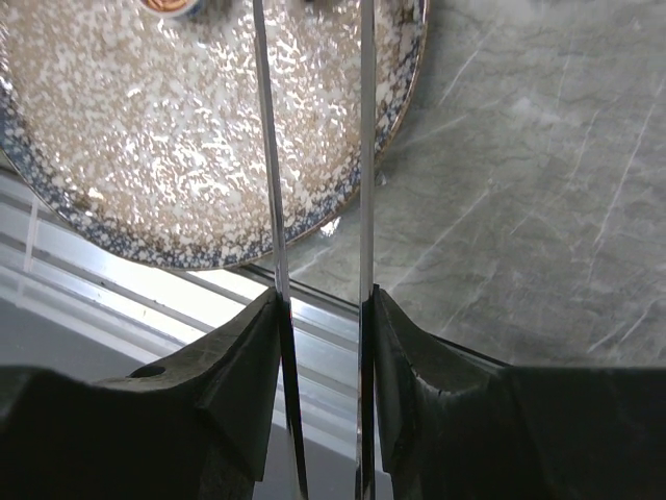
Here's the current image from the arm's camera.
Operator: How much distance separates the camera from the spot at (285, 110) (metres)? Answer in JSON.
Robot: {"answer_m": 0.218}
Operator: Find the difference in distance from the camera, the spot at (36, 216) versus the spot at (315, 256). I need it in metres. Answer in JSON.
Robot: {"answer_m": 0.037}
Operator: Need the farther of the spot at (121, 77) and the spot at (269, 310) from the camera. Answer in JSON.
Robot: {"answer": "spot at (121, 77)"}
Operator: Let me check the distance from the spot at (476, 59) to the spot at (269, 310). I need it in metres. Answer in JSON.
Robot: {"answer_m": 0.164}
